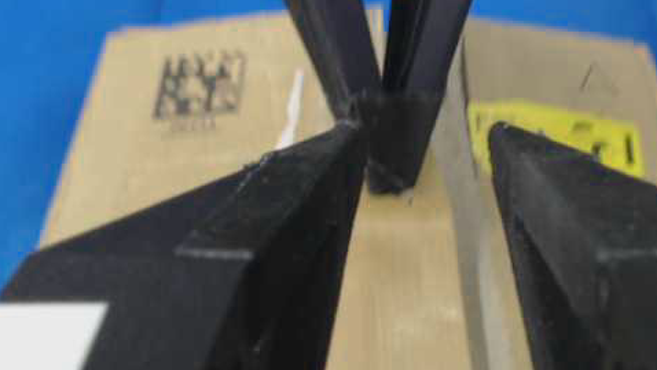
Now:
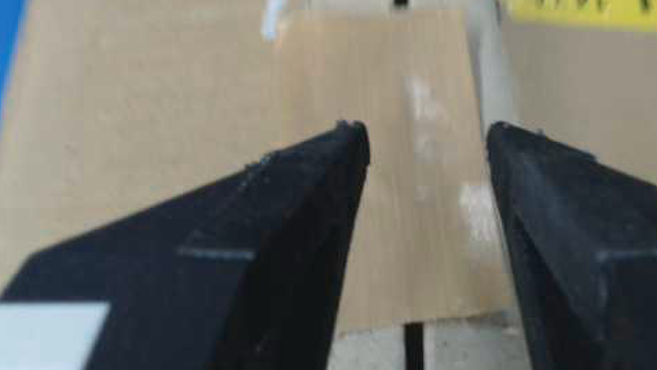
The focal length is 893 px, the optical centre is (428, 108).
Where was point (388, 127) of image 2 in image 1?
[377, 260]
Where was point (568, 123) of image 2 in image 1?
hidden
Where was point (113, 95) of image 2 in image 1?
hidden
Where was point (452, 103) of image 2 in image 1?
[433, 243]
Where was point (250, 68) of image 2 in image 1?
hidden
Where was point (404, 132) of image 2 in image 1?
[391, 265]
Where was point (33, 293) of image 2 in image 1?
on the gripper
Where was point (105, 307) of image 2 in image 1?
on the gripper
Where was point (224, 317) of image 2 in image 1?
on the gripper
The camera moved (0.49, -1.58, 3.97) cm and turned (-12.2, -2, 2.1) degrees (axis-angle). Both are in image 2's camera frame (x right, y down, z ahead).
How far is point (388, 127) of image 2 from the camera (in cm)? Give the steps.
In image 1: (377, 260)
Lens distortion: small
With the camera's turn undone = (377, 260) rotated by (12.2, 2, -2.1) degrees = (411, 70)
Disparity in y = 70 - 127 = -57 px
Pixels from centre = 70 - 108 = -38 px
Depth = (focal length · move down - pixels from centre · move ahead) / disparity = (893 · (-1.58) - (-38) · 3.97) / (-57) = (-1410.94 - (-150.86)) / (-57) = -1260.08 / (-57) = 22.1 cm
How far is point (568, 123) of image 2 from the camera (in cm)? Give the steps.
In image 1: hidden, so can't triangulate
Estimated depth ≈ 23.1 cm
